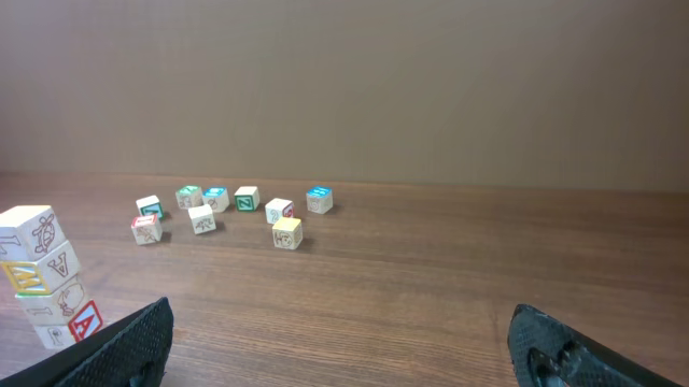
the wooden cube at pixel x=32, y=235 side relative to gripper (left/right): left
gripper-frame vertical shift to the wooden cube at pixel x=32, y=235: down: 0.060 m
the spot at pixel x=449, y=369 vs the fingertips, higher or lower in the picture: lower
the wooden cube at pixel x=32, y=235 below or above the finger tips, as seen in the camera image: above
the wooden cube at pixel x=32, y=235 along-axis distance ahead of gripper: 0.139 m
